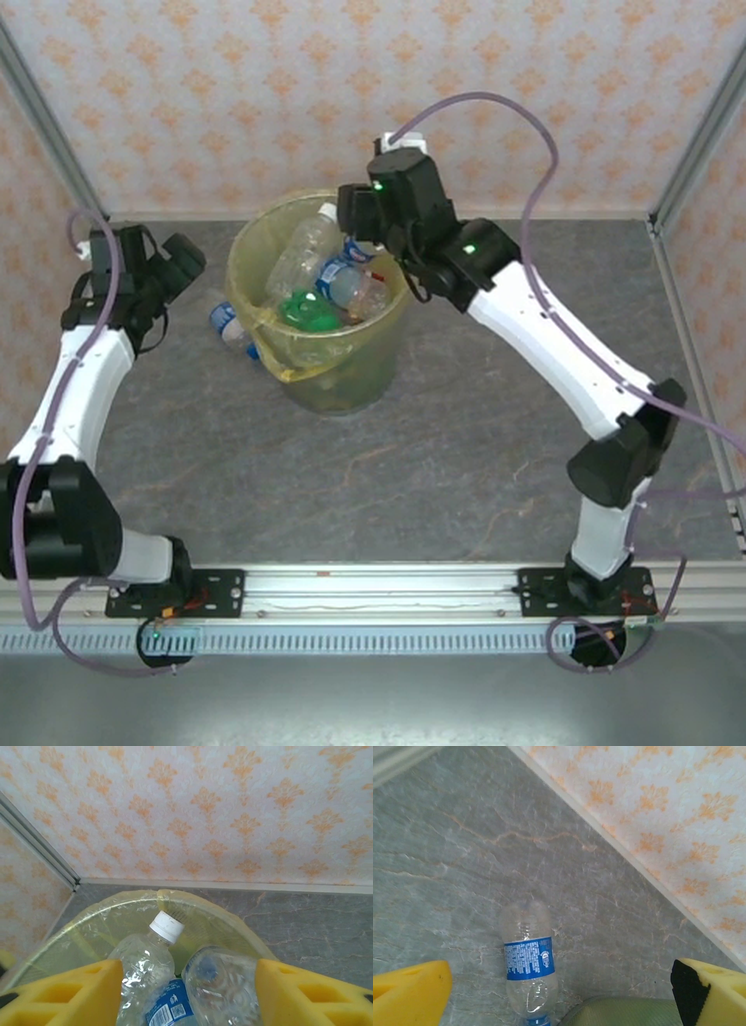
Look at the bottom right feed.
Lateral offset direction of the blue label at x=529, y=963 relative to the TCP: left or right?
left
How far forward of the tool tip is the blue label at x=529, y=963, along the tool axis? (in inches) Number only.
4.7
